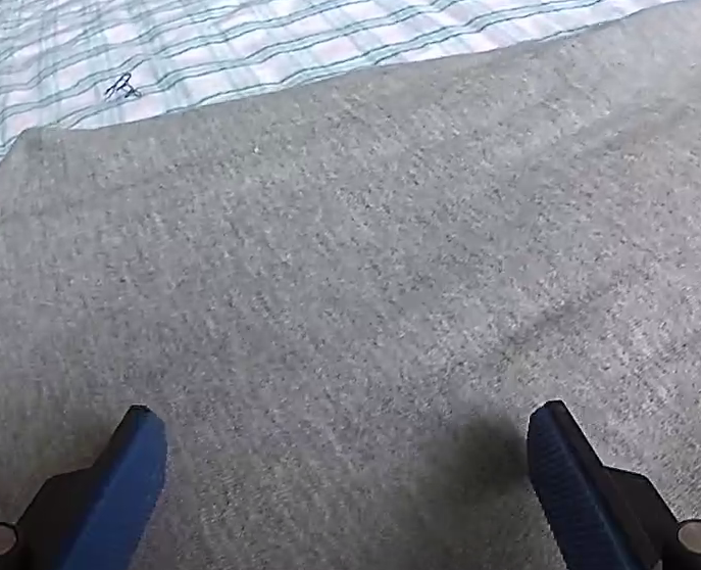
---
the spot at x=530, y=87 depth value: 217 mm.
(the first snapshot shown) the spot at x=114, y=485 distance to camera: 90 mm.
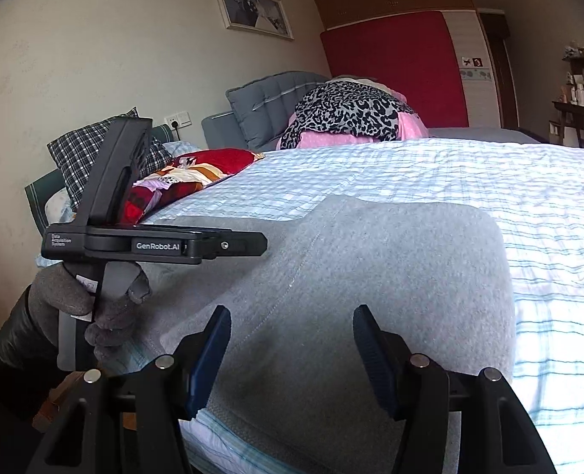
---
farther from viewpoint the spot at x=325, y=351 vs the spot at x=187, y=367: The spot at x=325, y=351.
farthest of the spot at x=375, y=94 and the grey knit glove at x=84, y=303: The spot at x=375, y=94.
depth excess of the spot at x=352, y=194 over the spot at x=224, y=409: 348 mm.
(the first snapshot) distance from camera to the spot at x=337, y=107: 223 mm.
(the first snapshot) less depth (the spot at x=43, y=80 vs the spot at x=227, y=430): The spot at x=227, y=430.
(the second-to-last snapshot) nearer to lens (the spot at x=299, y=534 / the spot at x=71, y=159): The spot at x=299, y=534.
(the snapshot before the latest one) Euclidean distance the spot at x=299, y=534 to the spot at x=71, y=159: 166 mm.
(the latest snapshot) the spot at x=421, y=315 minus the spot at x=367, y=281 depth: -40 mm.
